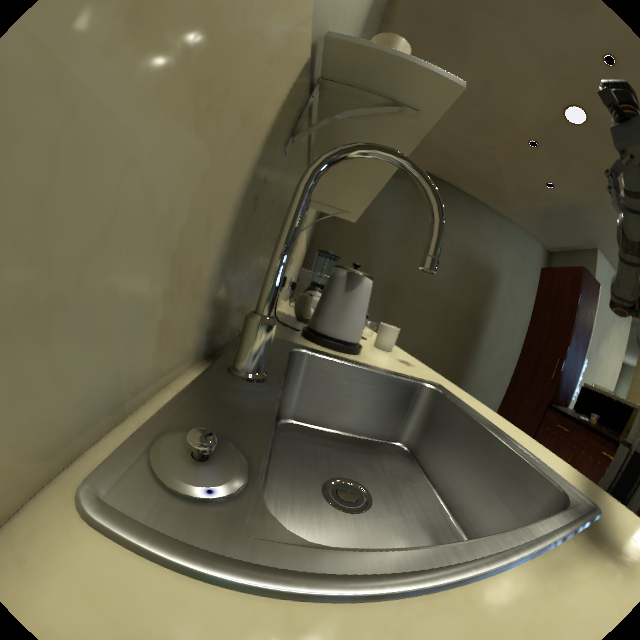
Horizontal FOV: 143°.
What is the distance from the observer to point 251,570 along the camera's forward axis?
2.98 inches

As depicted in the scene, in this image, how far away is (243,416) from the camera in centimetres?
22.1

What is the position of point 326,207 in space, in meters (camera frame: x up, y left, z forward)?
(0.528, -0.031, 1.128)

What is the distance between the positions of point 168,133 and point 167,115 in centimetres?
1.2

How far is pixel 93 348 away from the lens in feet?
0.337

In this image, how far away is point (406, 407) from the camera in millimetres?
589

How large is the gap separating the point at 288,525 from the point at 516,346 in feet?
13.706

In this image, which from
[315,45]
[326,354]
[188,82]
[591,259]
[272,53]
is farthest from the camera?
[591,259]

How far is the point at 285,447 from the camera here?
1.494ft

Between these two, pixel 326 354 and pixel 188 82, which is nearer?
pixel 188 82

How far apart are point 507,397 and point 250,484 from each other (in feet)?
9.430

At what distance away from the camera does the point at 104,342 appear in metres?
0.112

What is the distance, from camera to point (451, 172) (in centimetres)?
251.3

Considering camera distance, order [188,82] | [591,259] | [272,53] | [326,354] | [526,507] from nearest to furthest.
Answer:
[188,82], [272,53], [526,507], [326,354], [591,259]

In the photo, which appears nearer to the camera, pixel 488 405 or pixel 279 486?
pixel 279 486

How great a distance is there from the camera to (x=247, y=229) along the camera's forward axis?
34.1 centimetres

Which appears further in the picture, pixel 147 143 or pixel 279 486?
pixel 279 486

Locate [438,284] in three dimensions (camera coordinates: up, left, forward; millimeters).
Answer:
(439, -1465, 2927)

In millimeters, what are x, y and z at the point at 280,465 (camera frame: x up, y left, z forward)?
(-254, 69, 396)

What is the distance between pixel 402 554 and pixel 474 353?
11.940 feet

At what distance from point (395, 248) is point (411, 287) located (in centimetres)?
50.0

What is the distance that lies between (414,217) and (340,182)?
2396 millimetres

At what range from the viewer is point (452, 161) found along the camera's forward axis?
7.507ft
